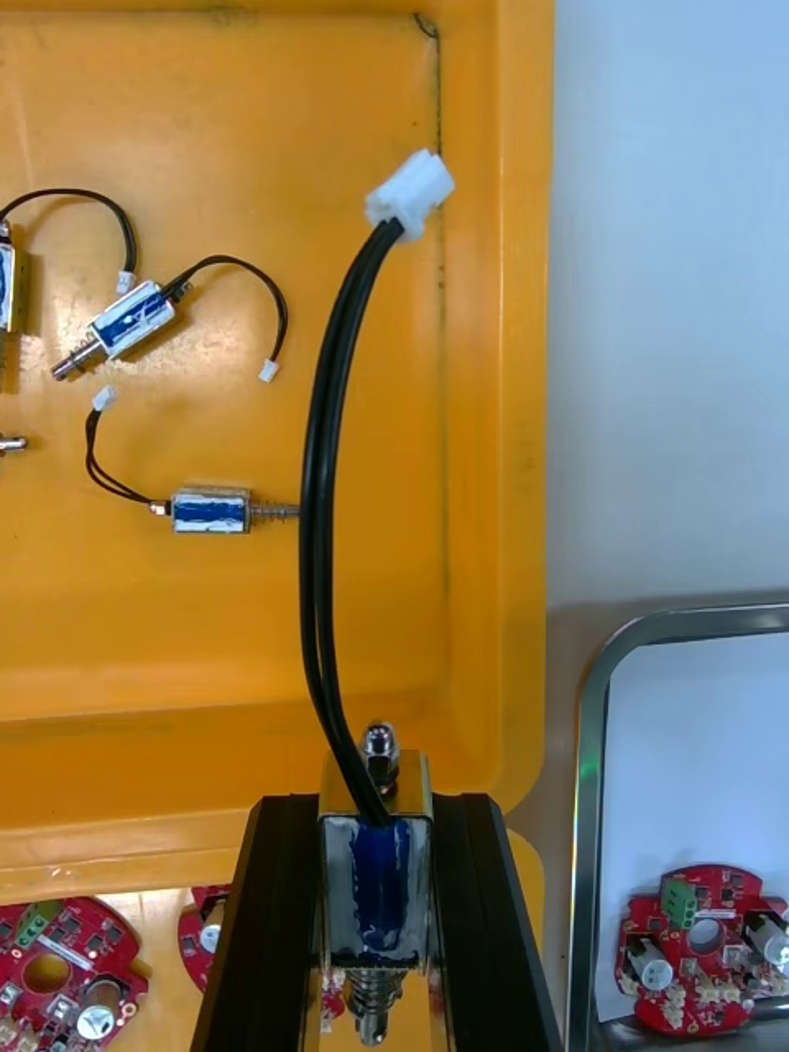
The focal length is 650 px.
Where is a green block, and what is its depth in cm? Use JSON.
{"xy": [678, 899], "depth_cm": 31.2}
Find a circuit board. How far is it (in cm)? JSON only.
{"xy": [699, 937], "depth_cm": 32.5}
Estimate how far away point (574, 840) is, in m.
0.284
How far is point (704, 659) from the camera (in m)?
0.297
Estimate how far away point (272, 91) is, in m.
0.236
